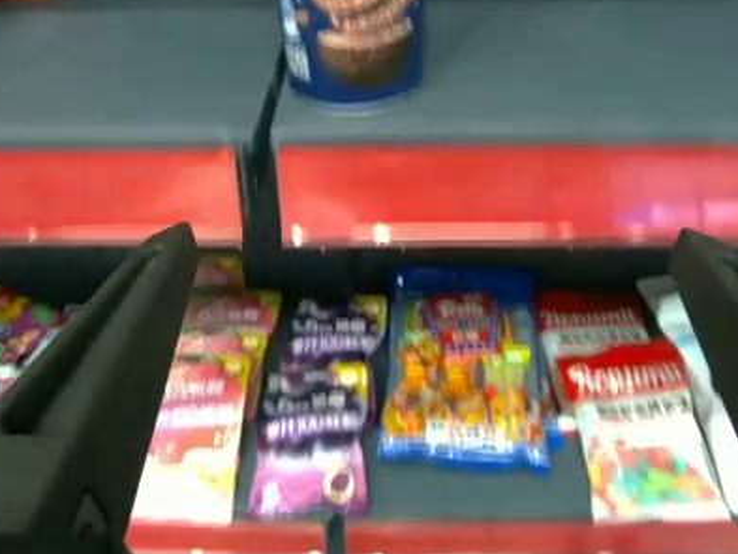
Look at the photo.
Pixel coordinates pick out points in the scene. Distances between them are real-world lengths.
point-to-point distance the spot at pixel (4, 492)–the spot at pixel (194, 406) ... 57.5cm
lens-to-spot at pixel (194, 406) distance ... 61.8cm
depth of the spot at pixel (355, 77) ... 26.5cm
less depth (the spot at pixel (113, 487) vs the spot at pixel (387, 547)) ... the spot at pixel (113, 487)
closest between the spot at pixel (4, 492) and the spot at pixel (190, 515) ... the spot at pixel (4, 492)
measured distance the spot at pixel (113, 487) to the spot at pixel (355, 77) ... 21.4cm
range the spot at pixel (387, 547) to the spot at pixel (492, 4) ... 46.4cm
